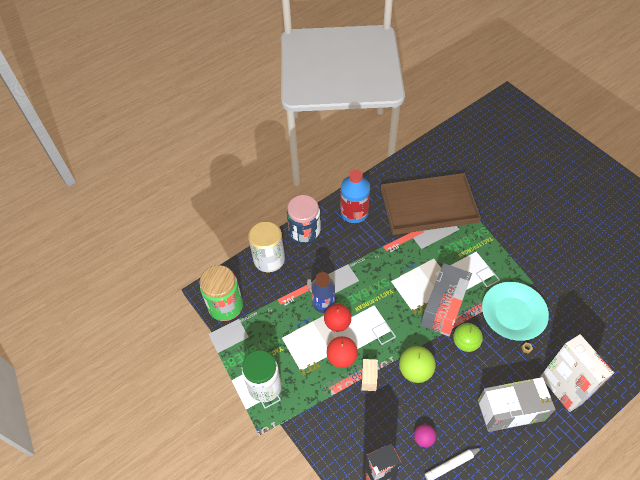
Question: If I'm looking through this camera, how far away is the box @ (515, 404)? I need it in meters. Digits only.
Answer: 1.19

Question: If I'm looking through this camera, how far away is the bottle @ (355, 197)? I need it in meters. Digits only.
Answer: 1.43

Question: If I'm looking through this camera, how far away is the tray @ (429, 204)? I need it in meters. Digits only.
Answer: 1.54

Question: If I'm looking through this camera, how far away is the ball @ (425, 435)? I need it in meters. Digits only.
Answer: 1.20

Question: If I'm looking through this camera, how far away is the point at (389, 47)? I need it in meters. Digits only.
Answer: 2.34

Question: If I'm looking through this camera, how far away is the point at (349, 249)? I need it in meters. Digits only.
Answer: 1.48

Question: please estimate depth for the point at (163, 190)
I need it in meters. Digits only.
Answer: 2.58

